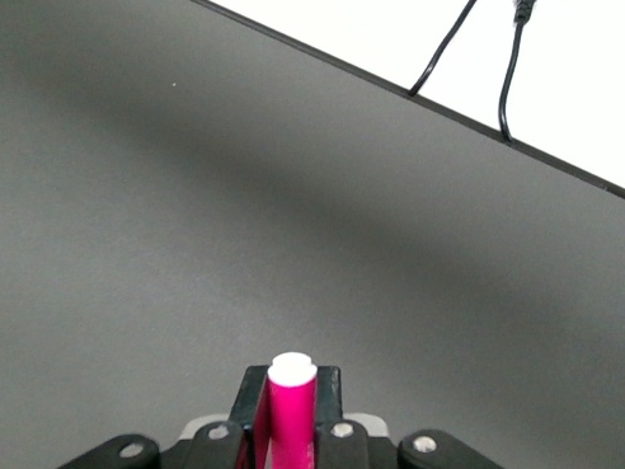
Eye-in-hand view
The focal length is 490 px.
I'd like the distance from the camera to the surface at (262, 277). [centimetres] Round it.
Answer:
35 cm.
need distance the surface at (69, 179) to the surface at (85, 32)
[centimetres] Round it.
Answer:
13 cm.
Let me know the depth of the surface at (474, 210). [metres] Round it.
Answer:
0.37 m.
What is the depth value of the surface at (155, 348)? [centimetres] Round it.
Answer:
34 cm.
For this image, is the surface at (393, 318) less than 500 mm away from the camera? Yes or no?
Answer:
Yes.
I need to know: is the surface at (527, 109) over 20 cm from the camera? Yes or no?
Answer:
Yes.
